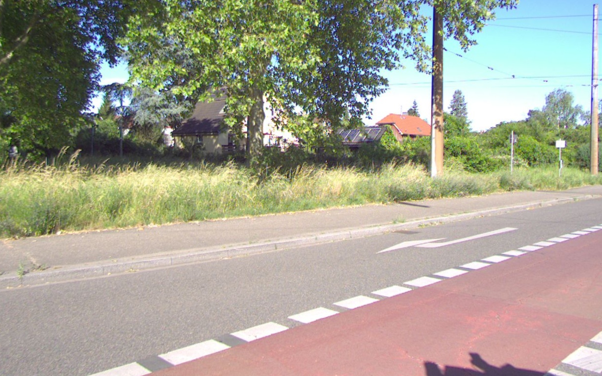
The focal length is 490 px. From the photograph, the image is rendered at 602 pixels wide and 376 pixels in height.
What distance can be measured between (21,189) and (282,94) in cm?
754

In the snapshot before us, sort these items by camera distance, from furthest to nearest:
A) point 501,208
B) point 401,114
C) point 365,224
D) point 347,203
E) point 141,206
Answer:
point 401,114 > point 501,208 > point 347,203 > point 365,224 > point 141,206

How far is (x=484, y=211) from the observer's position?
1396 cm

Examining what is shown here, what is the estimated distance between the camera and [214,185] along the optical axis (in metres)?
10.7

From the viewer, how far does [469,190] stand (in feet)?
59.4

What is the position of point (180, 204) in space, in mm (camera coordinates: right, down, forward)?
(-2485, 321, 9896)

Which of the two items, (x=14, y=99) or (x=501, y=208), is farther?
(x=14, y=99)

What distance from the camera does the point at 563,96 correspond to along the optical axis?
234ft

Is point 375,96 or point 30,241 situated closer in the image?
point 30,241

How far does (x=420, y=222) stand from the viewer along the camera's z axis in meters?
11.6

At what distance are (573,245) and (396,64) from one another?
805 centimetres

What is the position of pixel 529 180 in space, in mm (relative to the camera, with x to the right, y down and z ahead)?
(9713, -335, 21975)

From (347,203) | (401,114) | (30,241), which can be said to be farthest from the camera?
(401,114)

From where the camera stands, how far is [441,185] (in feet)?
54.6

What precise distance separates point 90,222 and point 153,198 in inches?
58.8

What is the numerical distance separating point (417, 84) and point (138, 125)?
32.8 m

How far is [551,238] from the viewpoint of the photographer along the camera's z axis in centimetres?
986

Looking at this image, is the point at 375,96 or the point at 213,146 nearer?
the point at 375,96

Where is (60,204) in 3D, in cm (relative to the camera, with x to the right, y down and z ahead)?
(-430, 29, 837)

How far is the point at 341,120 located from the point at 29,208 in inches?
572

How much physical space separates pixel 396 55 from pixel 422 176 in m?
5.42

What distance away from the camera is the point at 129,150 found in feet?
156

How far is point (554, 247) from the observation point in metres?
8.79
